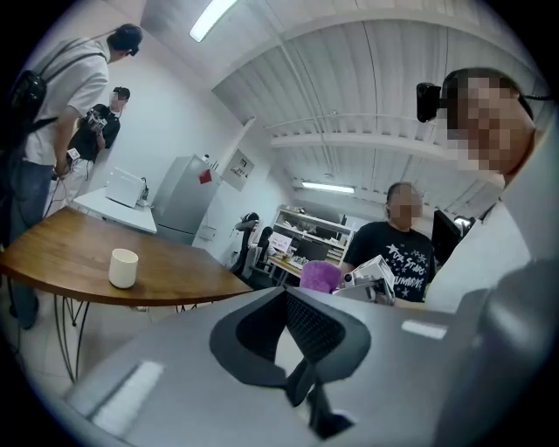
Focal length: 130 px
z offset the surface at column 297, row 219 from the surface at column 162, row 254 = 3.45 metres
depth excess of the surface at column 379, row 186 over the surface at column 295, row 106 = 0.89 metres
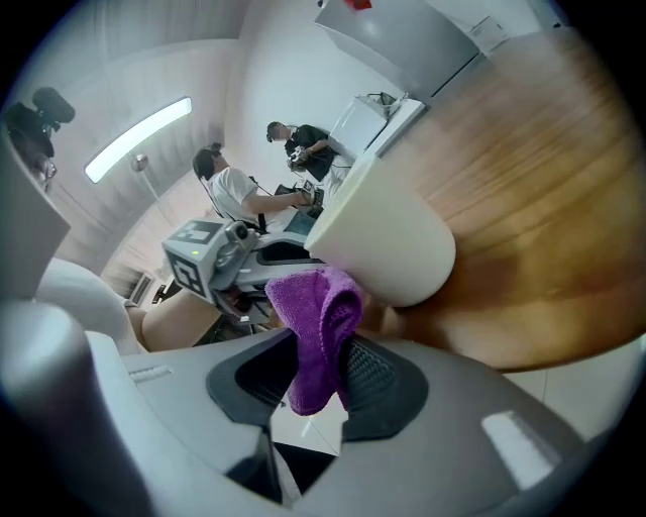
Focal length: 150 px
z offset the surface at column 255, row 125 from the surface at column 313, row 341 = 1.62 metres
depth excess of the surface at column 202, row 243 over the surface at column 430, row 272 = 0.05 metres
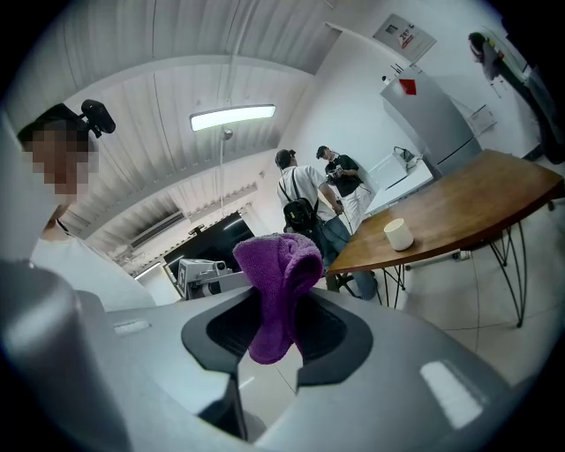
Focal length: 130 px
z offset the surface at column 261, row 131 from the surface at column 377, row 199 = 1.35 metres
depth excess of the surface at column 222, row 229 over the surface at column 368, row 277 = 0.86 metres
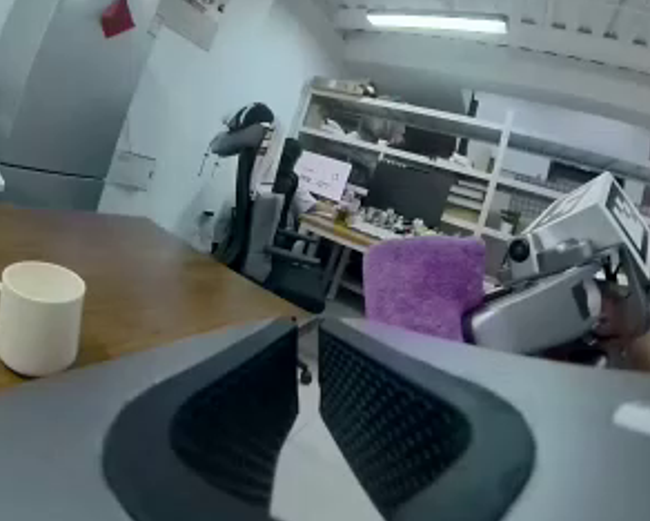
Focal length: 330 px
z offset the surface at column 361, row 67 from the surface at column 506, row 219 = 0.89 metres
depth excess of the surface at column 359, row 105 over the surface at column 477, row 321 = 3.03 metres
